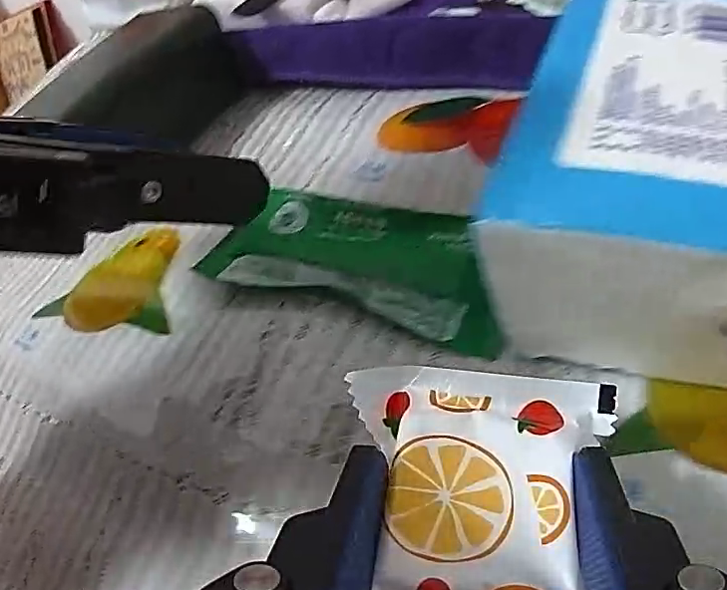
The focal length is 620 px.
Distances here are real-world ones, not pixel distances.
The direct distance between the spot at (605, 68) and the spot at (450, 332) works out to 96 mm.
Along the camera's viewing axis, the spot at (213, 499) is 175 mm out.
The range from the camera to the spot at (134, 509) is 180 mm.
Relative to the camera, the spot at (450, 332) sits at a depth of 190 mm.
The spot at (258, 541) has a depth from the camera of 161 mm.
Looking through the camera, the spot at (605, 68) is about 167 mm away.
The spot at (511, 294) has a depth from the camera of 157 mm.
